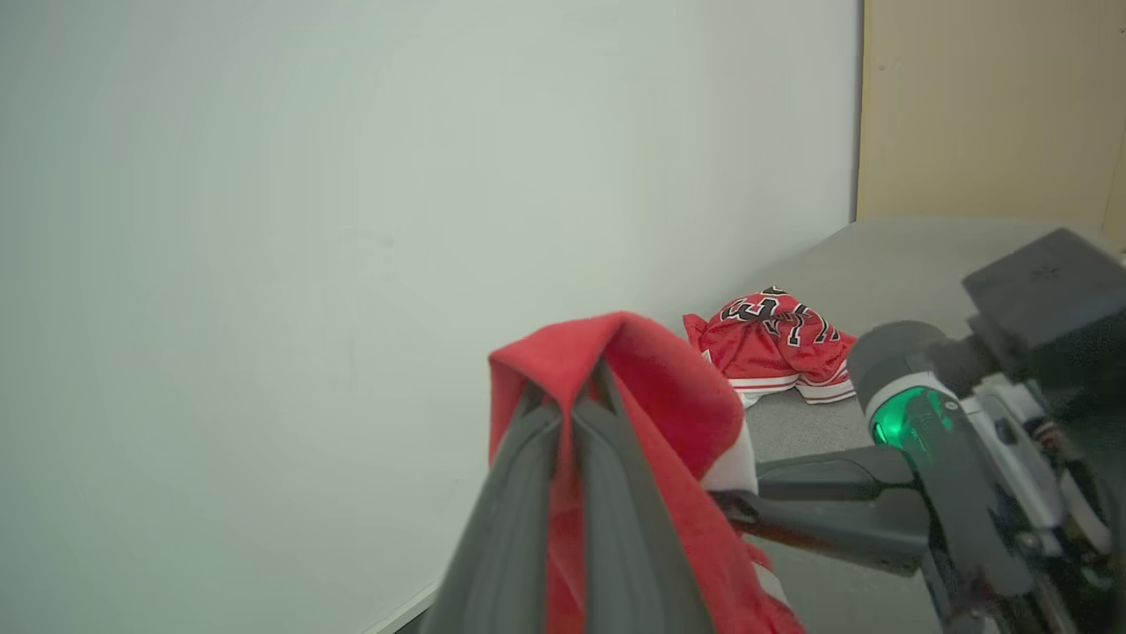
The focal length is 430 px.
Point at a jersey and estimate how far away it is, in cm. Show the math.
Pixel: (775, 338)
Opposite edges: (768, 288), (772, 393)
Span in pixels = √((772 − 768)² + (393 − 288)²) = 105 px
Actual span ≈ 12.2 cm
Distance = focal length × actual span / span in pixels = 430 × 12.2 / 105 = 50.0 cm
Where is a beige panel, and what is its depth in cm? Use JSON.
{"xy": [986, 106], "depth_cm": 92.0}
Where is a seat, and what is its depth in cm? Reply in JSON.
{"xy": [906, 265], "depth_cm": 78.7}
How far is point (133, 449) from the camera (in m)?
0.410
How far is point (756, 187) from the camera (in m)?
1.017
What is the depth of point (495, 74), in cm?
57.3
